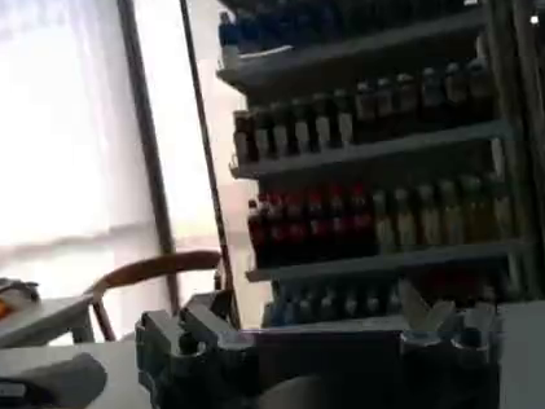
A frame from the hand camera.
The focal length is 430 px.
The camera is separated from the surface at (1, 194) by 2.59 m.
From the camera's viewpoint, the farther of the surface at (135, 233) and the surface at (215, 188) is the surface at (135, 233).
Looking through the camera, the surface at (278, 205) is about 1.49 m away.
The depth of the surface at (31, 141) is 2.49 m.
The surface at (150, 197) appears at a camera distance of 2.30 m.
